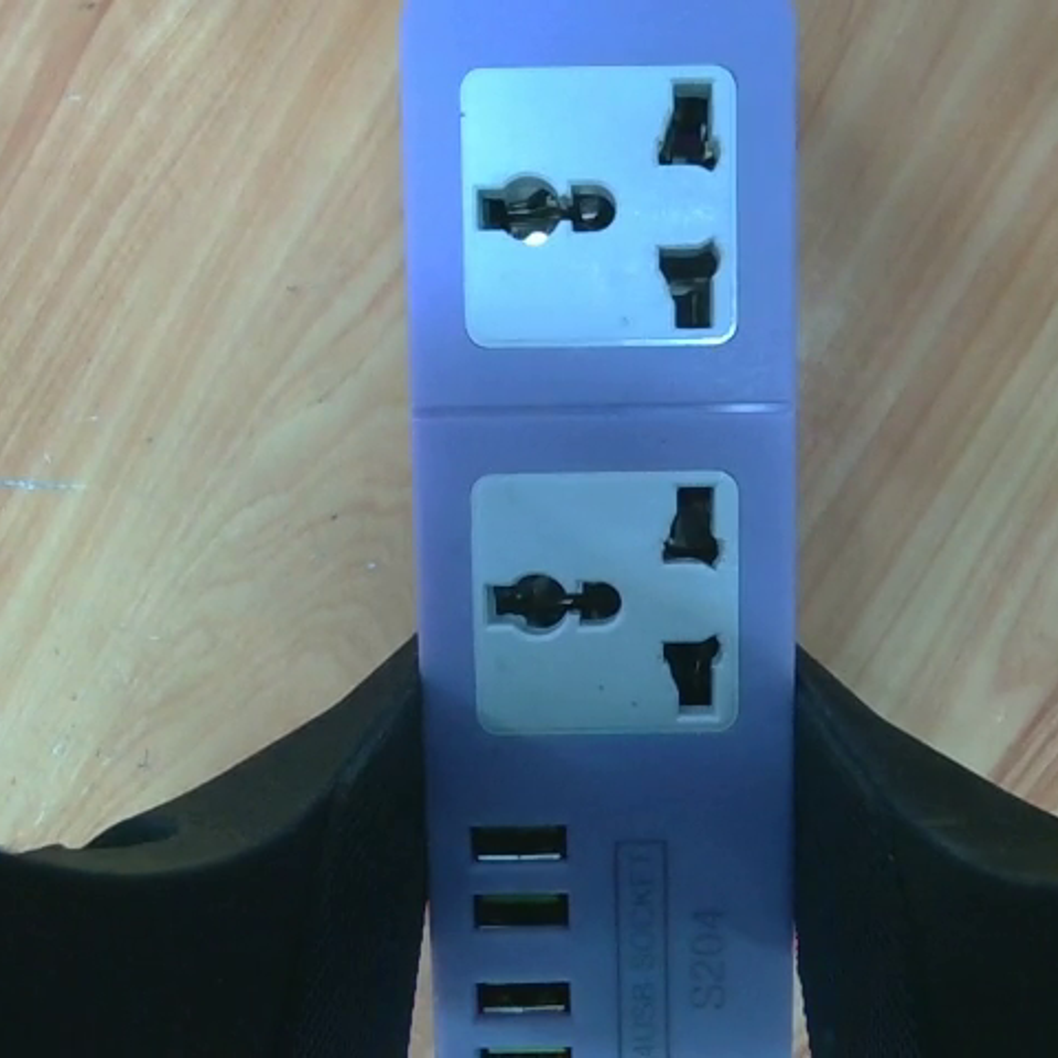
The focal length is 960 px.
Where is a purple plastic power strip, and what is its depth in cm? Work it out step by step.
Pixel: (622, 825)
Endpoints: (417, 529), (794, 529)
Size in the image = 794 − 417 = 377 px
Real size ≈ 4.7 cm
Depth = focal length × real size / size in the image = 960 × 4.7 / 377 = 12.0 cm
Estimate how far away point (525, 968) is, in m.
0.122
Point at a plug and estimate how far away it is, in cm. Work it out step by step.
Pixel: (596, 142)
Endpoints: (599, 67), (599, 344)
Size in the image = 344 − 67 = 277 px
Real size ≈ 3.3 cm
Depth = focal length × real size / size in the image = 960 × 3.3 / 277 = 11.4 cm
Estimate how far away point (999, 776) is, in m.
0.155
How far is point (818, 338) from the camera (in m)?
0.148
